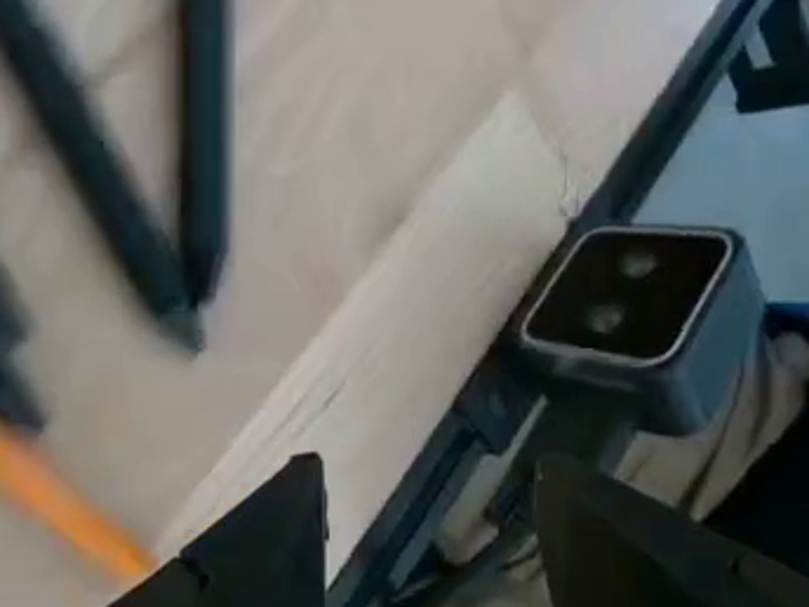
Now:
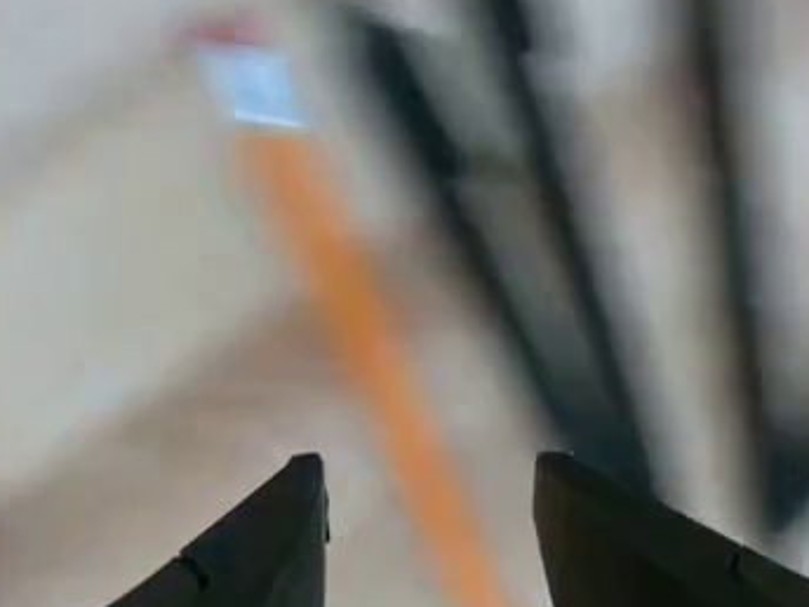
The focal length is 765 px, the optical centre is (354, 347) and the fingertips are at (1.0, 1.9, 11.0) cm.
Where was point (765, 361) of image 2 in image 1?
[93, 157]
